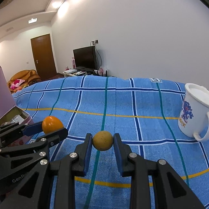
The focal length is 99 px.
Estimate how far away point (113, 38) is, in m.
1.173
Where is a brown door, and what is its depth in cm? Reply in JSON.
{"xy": [43, 56], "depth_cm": 311.5}
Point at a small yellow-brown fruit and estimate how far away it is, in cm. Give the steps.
Position in the image: (102, 143)
Edge pixels: (102, 130), (103, 151)
Apparent size = sqrt((103 - 102)^2 + (151 - 130)^2) = 21 px
Actual size ≈ 2.5 cm
Depth = focal length * actual size / apparent size = 99 * 2.5 / 21 = 11.8 cm
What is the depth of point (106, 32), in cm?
119.5
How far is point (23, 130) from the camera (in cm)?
11.8
